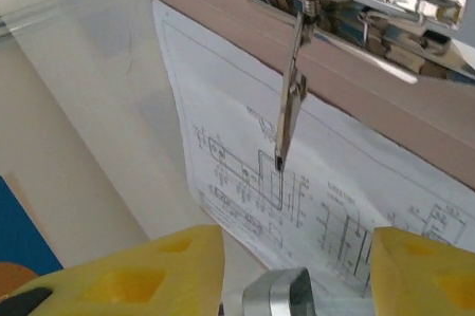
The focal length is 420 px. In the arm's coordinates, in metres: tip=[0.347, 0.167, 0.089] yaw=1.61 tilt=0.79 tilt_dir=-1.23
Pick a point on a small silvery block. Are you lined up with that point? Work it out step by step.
Small silvery block: at (278, 313)
Where the gripper would land if it went straight down: (453, 100)
Offset right in the image: about -0.027 m
Offset up in the image: about -0.108 m
Image right, in the arm's axes = (cos(yaw), sin(yaw)) = (cos(1.61), sin(1.61)) = (-0.039, 0.999)
Image up, in the arm's axes = (-sin(yaw), cos(yaw)) = (-0.999, -0.039)
Move = offset right * image right + offset up * image up = -0.027 * (-0.039, 0.999) + (-0.108) * (-0.999, -0.039) = (0.109, -0.023) m
Target = tip + move = (0.347, 0.167) + (0.109, -0.023) = (0.456, 0.144) m
Length of the move = sqrt(0.109^2 + (-0.023)^2) = 0.111 m
Lined up (within 0.02 m)? 0.111 >= 0.02, so no
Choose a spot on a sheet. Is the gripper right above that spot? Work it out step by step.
Sheet: at (358, 212)
Where the gripper would land if it went straight down: (453, 100)
Offset right in the image: about -0.029 m
Offset up in the image: about -0.089 m
Image right, in the arm's axes = (cos(yaw), sin(yaw)) = (cos(1.61), sin(1.61)) = (-0.039, 0.999)
Image up, in the arm's axes = (-sin(yaw), cos(yaw)) = (-0.999, -0.039)
Move = offset right * image right + offset up * image up = -0.029 * (-0.039, 0.999) + (-0.089) * (-0.999, -0.039) = (0.090, -0.026) m
Target = tip + move = (0.347, 0.167) + (0.090, -0.026) = (0.437, 0.141) m
Length of the move = sqrt(0.090^2 + (-0.026)^2) = 0.094 m
Lined up (within 0.02 m)? 0.094 >= 0.02, so no
